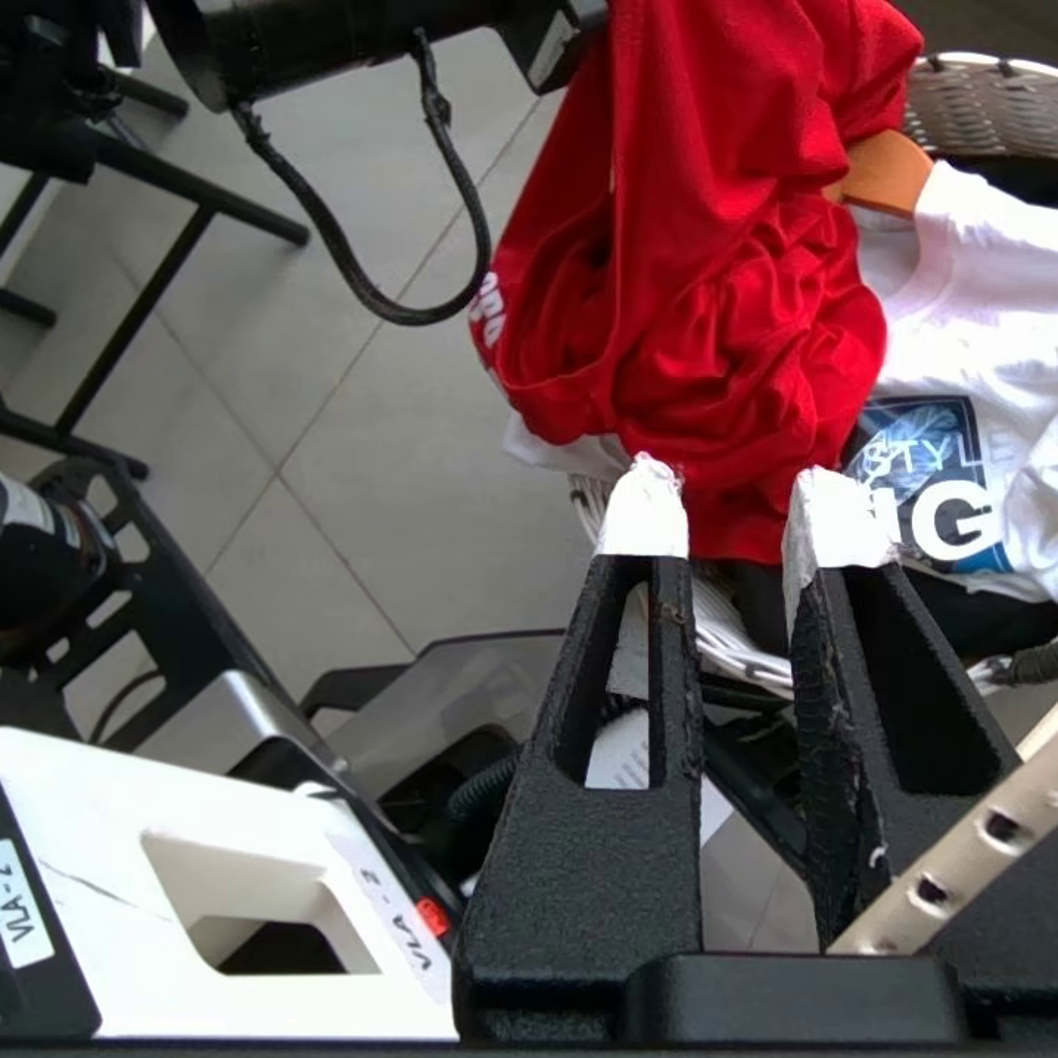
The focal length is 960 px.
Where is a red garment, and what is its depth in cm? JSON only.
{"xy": [681, 329], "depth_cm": 46.0}
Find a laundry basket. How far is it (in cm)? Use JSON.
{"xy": [988, 105], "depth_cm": 51.5}
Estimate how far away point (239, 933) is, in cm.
42.3
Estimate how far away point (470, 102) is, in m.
1.142
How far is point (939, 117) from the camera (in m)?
0.536
